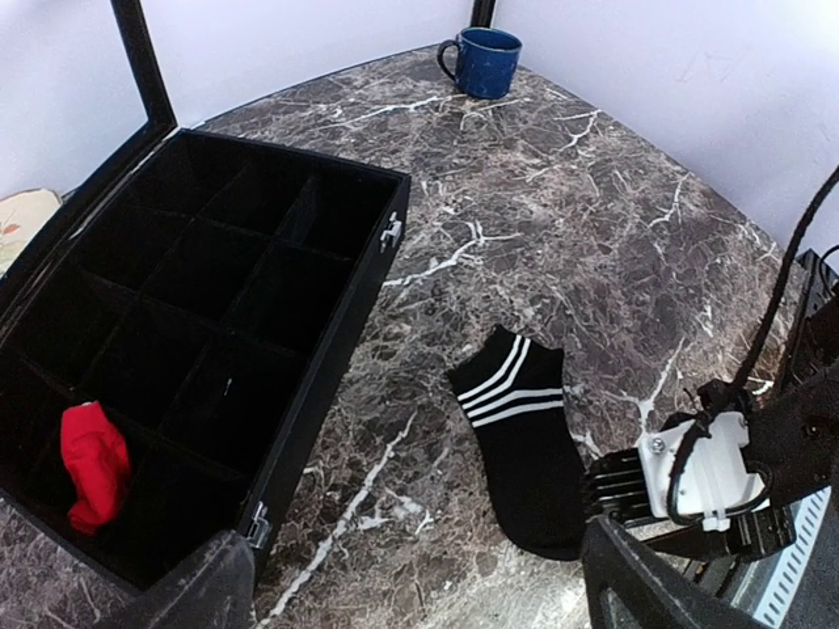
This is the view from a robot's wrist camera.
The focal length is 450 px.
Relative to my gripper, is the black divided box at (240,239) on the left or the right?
The black divided box at (240,239)? left.

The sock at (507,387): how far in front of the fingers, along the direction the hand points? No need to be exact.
Roughly 23 cm.

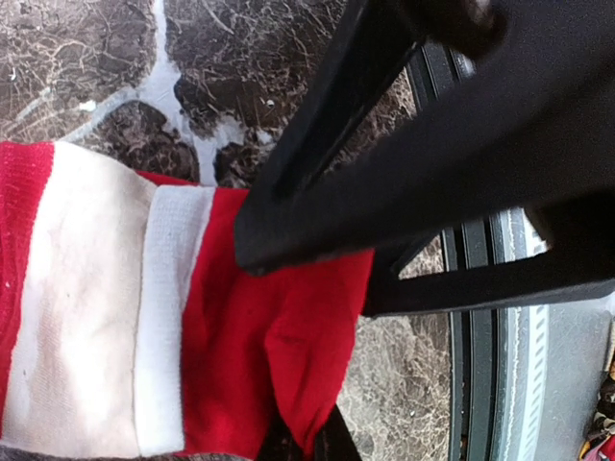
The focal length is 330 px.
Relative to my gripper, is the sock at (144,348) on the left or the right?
The sock at (144,348)? left.

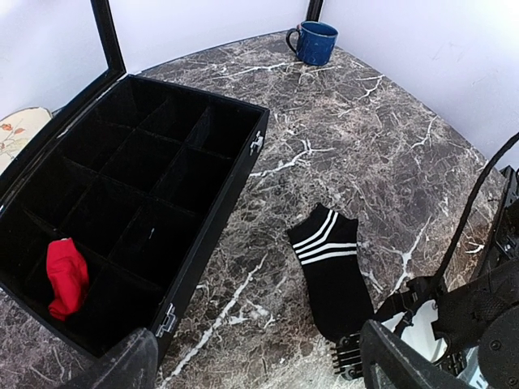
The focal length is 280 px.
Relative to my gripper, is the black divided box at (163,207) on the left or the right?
The black divided box at (163,207)? left.

